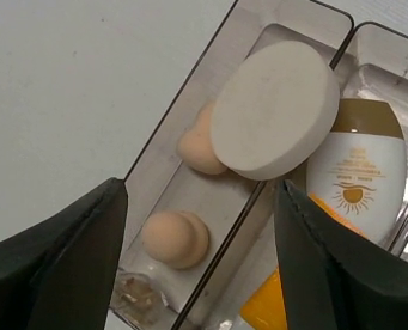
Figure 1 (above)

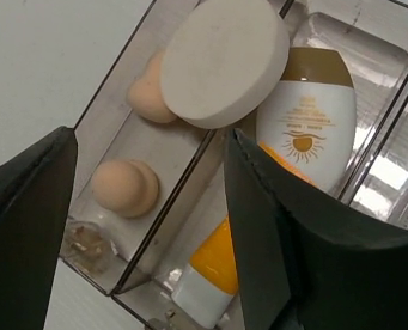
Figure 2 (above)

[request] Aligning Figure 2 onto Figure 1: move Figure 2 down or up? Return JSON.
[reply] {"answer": "down"}
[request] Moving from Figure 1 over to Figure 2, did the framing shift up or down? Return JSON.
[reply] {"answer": "down"}
